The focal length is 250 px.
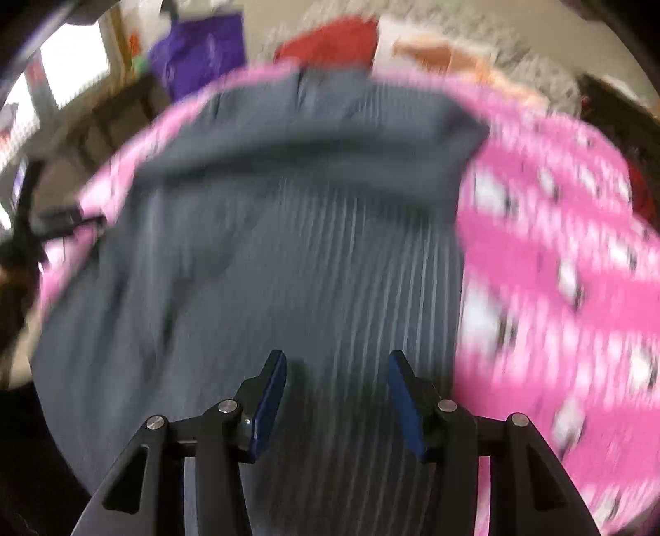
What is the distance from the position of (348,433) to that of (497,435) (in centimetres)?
7.8

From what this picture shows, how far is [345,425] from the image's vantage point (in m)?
0.120

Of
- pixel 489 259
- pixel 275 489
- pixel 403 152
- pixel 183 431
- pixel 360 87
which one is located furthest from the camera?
pixel 360 87

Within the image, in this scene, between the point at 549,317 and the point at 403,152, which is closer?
the point at 549,317

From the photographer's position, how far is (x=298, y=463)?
0.108 m

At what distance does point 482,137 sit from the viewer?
0.201 metres

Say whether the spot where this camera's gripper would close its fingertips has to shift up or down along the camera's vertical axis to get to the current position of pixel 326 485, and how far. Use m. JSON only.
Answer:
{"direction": "down", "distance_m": 0.061}

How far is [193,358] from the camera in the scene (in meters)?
0.131

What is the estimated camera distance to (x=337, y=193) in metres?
0.203

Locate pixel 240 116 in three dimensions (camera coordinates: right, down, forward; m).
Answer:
(-0.140, -0.267, 0.302)

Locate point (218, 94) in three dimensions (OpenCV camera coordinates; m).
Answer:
(-0.193, -0.335, 0.302)

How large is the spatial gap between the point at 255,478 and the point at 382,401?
0.080m

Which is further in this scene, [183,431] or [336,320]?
[336,320]

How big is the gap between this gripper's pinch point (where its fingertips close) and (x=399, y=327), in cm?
4.6

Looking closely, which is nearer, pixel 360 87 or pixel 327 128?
pixel 327 128

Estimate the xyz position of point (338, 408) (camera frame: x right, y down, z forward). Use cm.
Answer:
(0.3, 6.2, 12.5)

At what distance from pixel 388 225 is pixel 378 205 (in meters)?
0.023

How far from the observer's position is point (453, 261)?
5.89 inches

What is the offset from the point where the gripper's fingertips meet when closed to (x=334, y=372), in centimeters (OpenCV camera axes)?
(0.0, 0.8, 0.7)

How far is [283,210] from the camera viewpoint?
0.649ft

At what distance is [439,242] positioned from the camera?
0.517 ft

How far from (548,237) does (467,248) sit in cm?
10.3

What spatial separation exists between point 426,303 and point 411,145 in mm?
165

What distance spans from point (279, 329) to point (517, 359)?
16.2 centimetres

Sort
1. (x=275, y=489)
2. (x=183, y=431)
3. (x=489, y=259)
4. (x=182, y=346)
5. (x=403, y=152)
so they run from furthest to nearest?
(x=403, y=152) → (x=489, y=259) → (x=182, y=346) → (x=275, y=489) → (x=183, y=431)

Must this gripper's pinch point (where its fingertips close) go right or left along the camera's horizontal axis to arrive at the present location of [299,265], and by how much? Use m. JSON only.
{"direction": "left", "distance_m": 0.023}

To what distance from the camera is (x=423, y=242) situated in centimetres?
16.3
